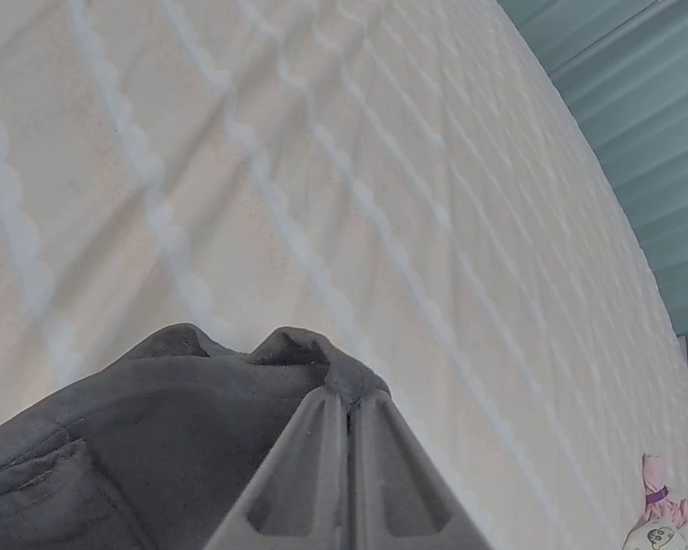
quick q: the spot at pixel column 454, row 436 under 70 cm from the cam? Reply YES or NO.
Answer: YES.
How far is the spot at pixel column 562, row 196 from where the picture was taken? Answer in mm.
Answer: 598
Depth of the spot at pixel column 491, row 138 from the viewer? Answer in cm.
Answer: 48.3
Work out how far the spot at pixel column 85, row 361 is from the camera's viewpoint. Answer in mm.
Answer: 157
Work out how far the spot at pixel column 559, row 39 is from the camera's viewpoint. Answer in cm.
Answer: 106.5
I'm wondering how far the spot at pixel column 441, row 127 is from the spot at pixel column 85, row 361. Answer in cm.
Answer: 41.0
